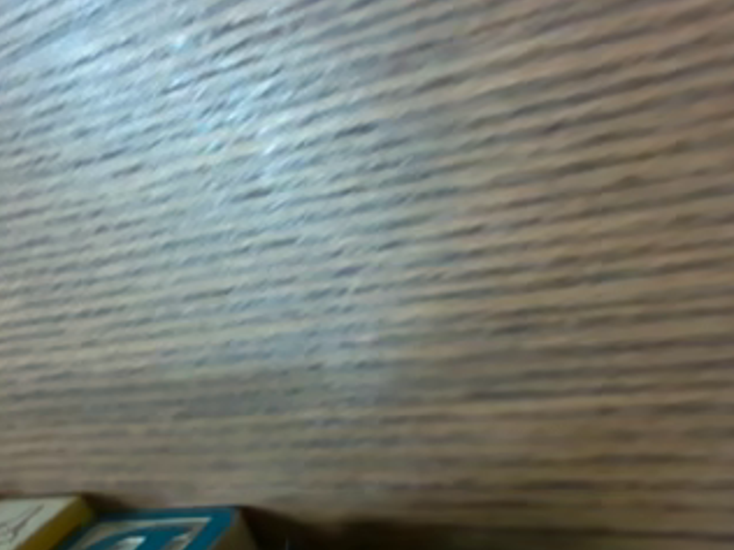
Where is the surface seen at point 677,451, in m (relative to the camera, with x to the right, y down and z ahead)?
(0.030, 0.017, 0.076)

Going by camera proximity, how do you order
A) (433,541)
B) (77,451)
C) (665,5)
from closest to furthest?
(665,5), (433,541), (77,451)

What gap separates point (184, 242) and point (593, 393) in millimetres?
49

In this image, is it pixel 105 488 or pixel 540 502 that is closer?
pixel 540 502

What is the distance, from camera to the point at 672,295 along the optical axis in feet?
0.235

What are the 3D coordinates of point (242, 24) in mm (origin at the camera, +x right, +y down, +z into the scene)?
(-13, -26, 79)

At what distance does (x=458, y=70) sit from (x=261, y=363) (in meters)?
0.042

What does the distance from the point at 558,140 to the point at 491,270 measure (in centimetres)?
1.4

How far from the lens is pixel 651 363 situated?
0.243ft

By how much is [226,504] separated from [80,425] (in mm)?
26

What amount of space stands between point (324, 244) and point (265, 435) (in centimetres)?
2.8

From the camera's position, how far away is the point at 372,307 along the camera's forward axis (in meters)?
0.084

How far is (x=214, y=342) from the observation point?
0.094 metres

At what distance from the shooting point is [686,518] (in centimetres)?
7.7

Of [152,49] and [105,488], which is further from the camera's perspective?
[105,488]

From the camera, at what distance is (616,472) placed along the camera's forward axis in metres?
0.079

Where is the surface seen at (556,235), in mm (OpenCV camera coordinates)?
(18, -4, 73)

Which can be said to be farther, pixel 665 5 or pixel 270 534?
pixel 270 534

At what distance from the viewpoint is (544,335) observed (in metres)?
0.077

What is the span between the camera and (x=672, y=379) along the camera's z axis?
0.242 ft

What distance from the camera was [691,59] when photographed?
0.065 meters

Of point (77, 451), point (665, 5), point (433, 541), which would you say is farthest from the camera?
point (77, 451)
